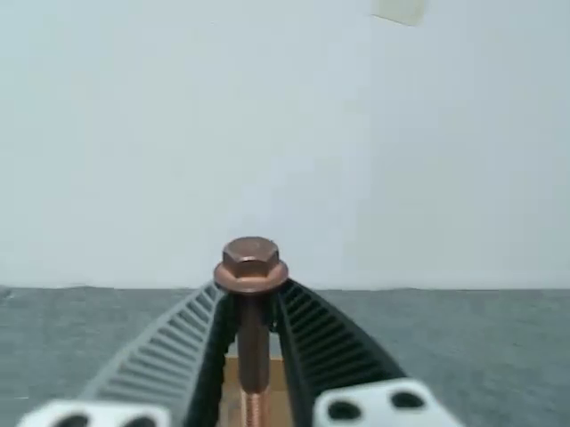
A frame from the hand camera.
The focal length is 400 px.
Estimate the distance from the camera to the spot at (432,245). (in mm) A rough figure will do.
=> 556 millimeters
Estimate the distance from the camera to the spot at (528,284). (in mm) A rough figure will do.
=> 609 millimeters
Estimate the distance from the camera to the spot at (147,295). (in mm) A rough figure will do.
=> 456 millimeters
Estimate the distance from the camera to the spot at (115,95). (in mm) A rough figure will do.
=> 414 millimeters
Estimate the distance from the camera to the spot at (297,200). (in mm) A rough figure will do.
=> 502 millimeters
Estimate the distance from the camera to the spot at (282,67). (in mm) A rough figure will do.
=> 420 millimeters
